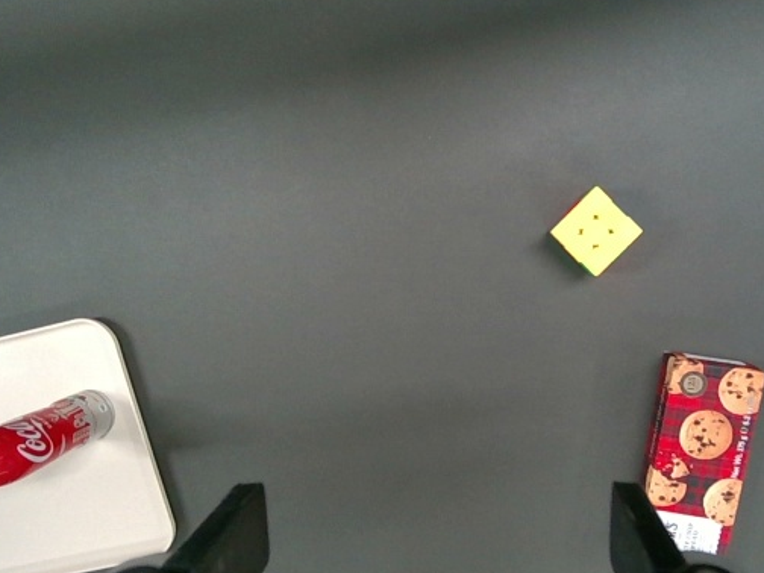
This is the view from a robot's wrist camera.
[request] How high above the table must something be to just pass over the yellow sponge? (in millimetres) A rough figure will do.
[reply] 58 mm.
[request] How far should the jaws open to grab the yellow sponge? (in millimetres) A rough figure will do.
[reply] 56 mm.
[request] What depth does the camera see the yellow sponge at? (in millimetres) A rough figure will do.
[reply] 507 mm.
